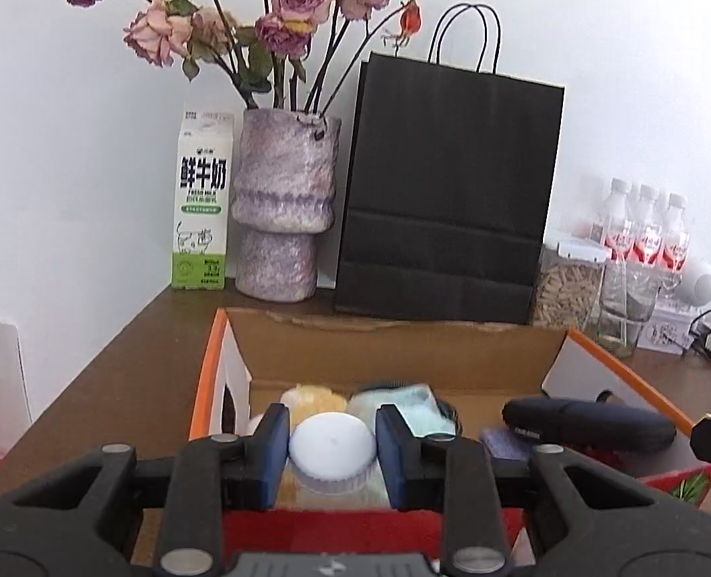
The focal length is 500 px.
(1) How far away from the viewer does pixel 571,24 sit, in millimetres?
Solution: about 637 millimetres
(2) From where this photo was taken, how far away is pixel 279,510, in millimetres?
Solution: about 191 millimetres
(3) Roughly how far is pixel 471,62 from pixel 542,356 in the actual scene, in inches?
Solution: about 16.8 inches
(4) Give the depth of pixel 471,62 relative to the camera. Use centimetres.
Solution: about 64.6 centimetres
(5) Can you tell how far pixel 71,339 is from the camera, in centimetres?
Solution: about 78.0 centimetres
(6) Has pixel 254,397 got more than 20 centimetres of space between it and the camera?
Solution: yep
